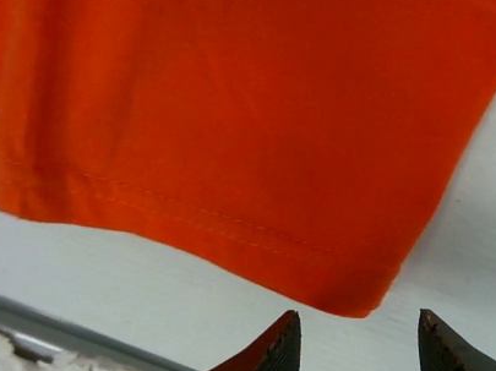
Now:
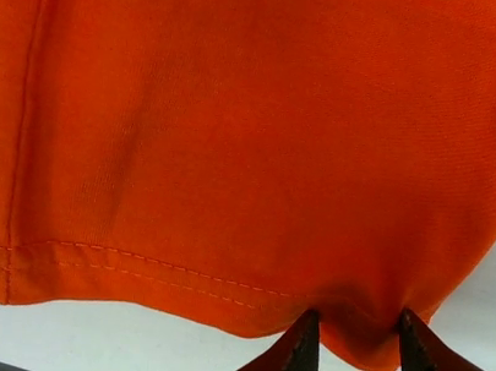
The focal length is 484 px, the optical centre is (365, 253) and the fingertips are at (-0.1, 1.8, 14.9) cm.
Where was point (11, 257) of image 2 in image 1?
[28, 174]
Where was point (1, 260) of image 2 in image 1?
[19, 174]
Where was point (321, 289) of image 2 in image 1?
[292, 226]
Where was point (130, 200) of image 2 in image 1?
[125, 135]
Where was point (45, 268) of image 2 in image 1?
[57, 192]
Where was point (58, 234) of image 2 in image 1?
[68, 163]
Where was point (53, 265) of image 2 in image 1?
[64, 190]
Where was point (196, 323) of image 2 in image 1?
[185, 255]
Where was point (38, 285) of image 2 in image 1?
[50, 206]
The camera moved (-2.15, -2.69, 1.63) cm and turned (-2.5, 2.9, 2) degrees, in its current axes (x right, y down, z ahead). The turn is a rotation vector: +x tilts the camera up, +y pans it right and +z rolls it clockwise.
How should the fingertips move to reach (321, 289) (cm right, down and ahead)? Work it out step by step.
Same point in image 1: (292, 226)
Lens distortion: small
Without the rotation = (292, 226) rotated by (2.5, -2.9, -2) degrees = (265, 207)
Disparity in y = 207 - 289 = -82 px
Pixels from centre = 207 - 253 = -46 px
Depth = (focal length · move down - pixels from centre · move ahead) / disparity = (484 · (-2.69) - (-46) · 1.63) / (-82) = (-1301.96 - (-74.98)) / (-82) = -1226.98 / (-82) = 15.0 cm
Right of the camera = (x - centre x) · depth / focal length = (321 - 365) · 15.0 / 484 = -1.4 cm
Down from the camera = (y - centre y) · depth / focal length = (289 - 253) · 15.0 / 484 = 1.1 cm
From the fingertips = (right, down, depth) - fingertips = (-1.4, 1.1, 15.0) - (-0.1, 1.8, 14.9) = (-1.3, -0.7, 0.1) cm
Would the fingertips close on that exact spot? maybe
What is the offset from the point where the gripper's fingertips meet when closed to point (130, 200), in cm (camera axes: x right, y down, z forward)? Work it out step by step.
Same point in image 1: (125, 135)
Lens distortion: small
Without the rotation = (125, 135) rotated by (2.5, -2.9, -2) degrees = (86, 118)
Disparity in y = 118 - 200 = -82 px
Pixels from centre = 118 - 253 = -135 px
Depth = (focal length · move down - pixels from centre · move ahead) / disparity = (484 · (-2.69) - (-135) · 1.63) / (-82) = (-1301.96 - (-220.05)) / (-82) = -1081.91 / (-82) = 13.2 cm
Right of the camera = (x - centre x) · depth / focal length = (130 - 365) · 13.2 / 484 = -6.4 cm
Down from the camera = (y - centre y) · depth / focal length = (200 - 253) · 13.2 / 484 = -1.4 cm
From the fingertips = (right, down, depth) - fingertips = (-6.4, -1.4, 13.2) - (-0.1, 1.8, 14.9) = (-6.3, -3.2, -1.7) cm
Would the fingertips close on that exact spot? no
